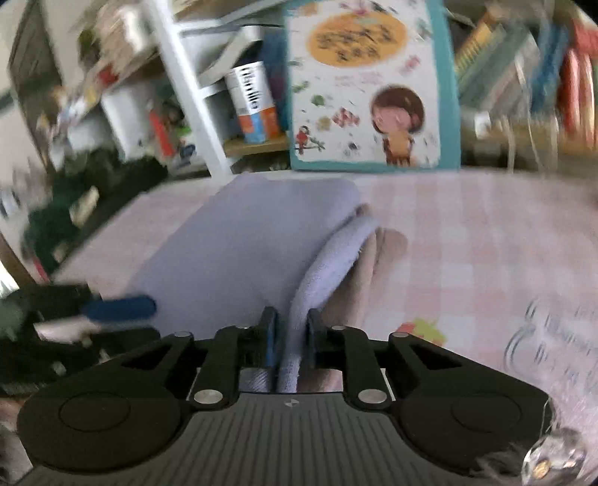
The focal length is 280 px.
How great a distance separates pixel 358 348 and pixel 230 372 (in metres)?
0.039

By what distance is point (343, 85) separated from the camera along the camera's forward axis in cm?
33.3

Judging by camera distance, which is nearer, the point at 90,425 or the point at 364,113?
the point at 90,425

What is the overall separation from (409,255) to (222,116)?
454 mm

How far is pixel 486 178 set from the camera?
27.2cm

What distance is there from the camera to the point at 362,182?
1.116 feet

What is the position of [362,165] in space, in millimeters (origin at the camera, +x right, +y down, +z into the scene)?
(100, -114, 359)

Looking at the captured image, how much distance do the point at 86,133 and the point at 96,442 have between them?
128.2cm

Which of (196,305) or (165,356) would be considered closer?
(165,356)

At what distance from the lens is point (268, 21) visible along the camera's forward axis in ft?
1.677

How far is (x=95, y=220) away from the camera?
0.497 meters

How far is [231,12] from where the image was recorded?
0.396 m

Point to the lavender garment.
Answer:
(242, 243)

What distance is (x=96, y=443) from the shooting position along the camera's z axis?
34 millimetres

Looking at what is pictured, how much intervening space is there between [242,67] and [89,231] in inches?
17.70

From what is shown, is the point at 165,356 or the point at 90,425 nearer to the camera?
the point at 90,425

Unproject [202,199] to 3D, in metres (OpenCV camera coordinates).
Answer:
(-0.146, -0.083, 0.449)

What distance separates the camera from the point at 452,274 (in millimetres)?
192
